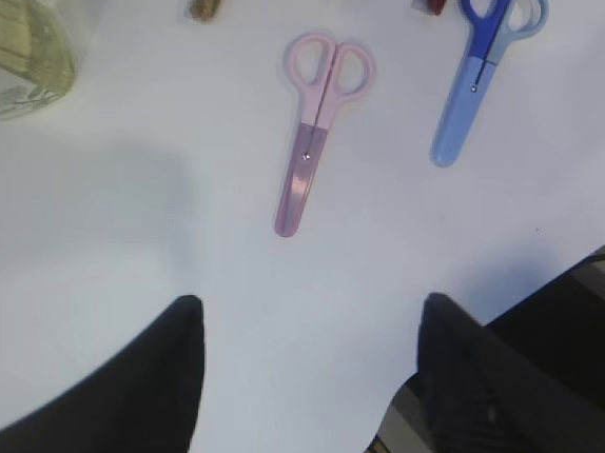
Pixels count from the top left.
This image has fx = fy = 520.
Query: How much should the end effector move right or left, up or down, and forward or back to get to the bottle at pixel <7, 41>, in inches? Round it. Reply in plain English.
Result: Should be 5 in to the left, 2 in up and 5 in forward.
Query: Is the fingertip distance to the blue scissors at pixel <480, 73> shorter than 20 in? Reply YES or NO.
Result: YES
Query: Straight-line distance, gripper fingertips to the pink scissors at pixel <312, 137>, in inches? Round it. Reply in plain English.
Result: Something like 8 in.
